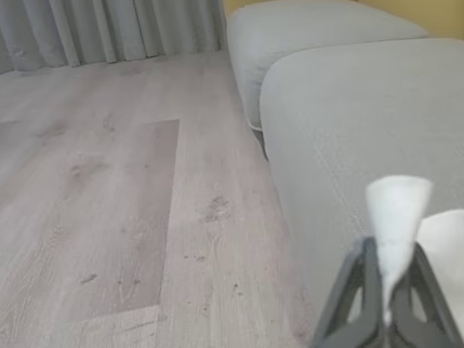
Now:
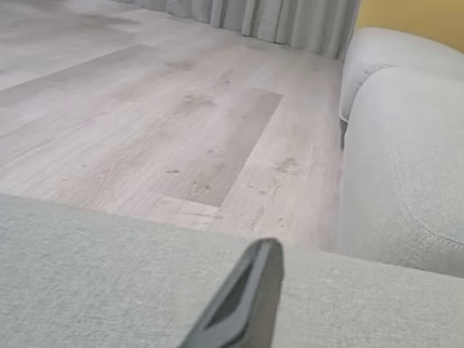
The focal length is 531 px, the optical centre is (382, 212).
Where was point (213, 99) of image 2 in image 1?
[104, 159]
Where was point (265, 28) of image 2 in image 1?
[130, 46]
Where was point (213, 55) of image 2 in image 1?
[85, 102]
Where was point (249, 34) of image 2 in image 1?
[115, 59]
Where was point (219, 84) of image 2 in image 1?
[104, 137]
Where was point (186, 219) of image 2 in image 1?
[127, 341]
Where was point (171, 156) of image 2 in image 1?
[80, 258]
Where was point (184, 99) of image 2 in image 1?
[71, 174]
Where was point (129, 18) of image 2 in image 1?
out of view
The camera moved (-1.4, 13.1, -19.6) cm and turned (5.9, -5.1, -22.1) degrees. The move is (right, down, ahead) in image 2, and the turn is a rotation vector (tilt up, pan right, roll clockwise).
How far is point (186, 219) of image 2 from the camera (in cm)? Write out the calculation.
In image 1: (127, 341)
Lens distortion: small
Without the rotation = (127, 341) rotated by (-5.9, 5.1, 22.1) degrees = (139, 297)
Shift in y = 297 − 219 = 78 px
Pixels from centre = 297 − 212 = 85 px
Depth = (focal length × move down − pixels from centre × move ahead) ÷ shift = (531 × 13.1 − 85 × (-19.6)) ÷ 78 = (6956.1 − (-1666)) ÷ 78 = 8622.1 ÷ 78 = 110.5 cm
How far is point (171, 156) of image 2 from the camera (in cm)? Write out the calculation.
In image 1: (80, 258)
Lens distortion: small
Without the rotation = (80, 258) rotated by (-5.9, 5.1, 22.1) degrees = (132, 205)
Shift in y = 205 − 156 = 49 px
Pixels from centre = 205 − 212 = -7 px
Depth = (focal length × move down − pixels from centre × move ahead) ÷ shift = (531 × 13.1 − (-7) × (-19.6)) ÷ 49 = (6956.1 − 137.2) ÷ 49 = 6818.9 ÷ 49 = 139.2 cm
